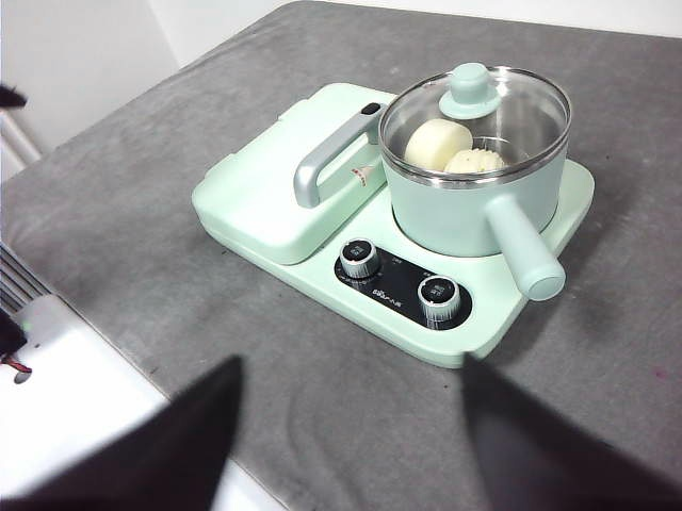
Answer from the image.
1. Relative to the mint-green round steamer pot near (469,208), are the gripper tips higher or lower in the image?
Lower.
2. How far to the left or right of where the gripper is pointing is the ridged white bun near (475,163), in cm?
right 11
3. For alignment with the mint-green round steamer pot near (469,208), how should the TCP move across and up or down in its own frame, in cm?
right 9, down 3
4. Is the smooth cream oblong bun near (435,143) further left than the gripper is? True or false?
False.
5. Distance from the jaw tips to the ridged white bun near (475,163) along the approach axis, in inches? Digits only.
12
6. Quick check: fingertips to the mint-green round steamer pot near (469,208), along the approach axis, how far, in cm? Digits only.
26
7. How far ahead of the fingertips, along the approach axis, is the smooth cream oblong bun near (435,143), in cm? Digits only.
33
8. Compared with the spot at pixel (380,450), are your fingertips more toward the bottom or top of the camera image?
Top.
